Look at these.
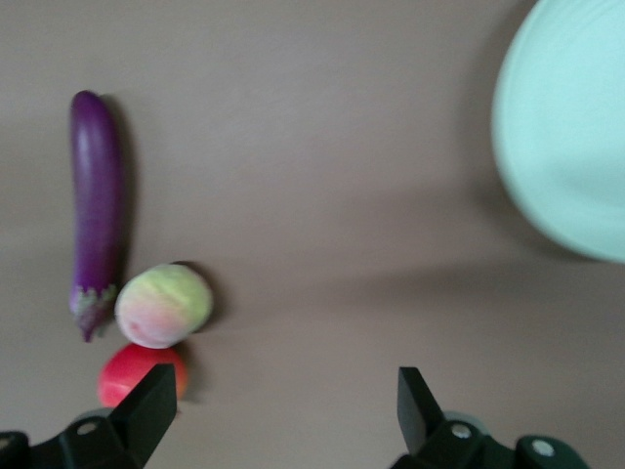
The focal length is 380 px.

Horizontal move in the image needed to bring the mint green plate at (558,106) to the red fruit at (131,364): left.
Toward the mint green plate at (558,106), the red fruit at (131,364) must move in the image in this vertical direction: up.
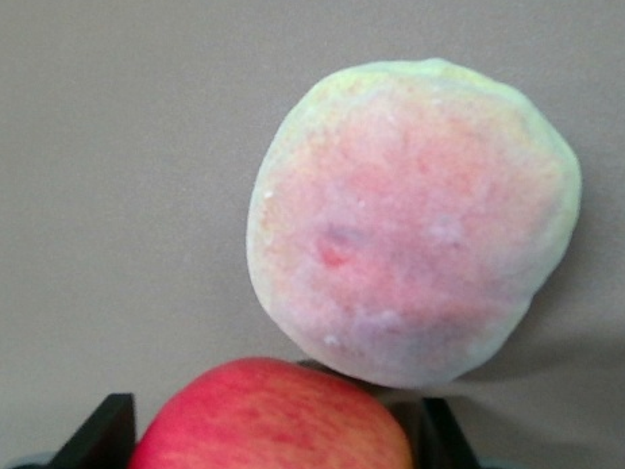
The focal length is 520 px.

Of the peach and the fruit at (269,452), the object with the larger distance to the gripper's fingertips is the peach.
